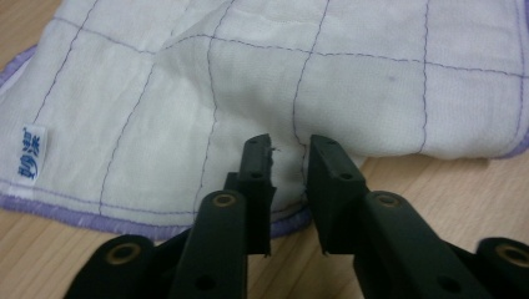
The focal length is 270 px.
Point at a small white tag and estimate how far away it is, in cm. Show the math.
Position in the image: (34, 136)
Edges: (28, 183), (34, 126)
Apparent size = sqrt((34 - 28)^2 + (183 - 126)^2) = 57 px
Actual size ≈ 3.0 cm
Distance = focal length * actual size / apparent size = 270 * 3.0 / 57 = 14.2 cm
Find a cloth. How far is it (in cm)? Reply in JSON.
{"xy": [164, 79], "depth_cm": 14.5}
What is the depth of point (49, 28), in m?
0.151
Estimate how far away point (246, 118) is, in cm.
12.0
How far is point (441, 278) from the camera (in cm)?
4.7
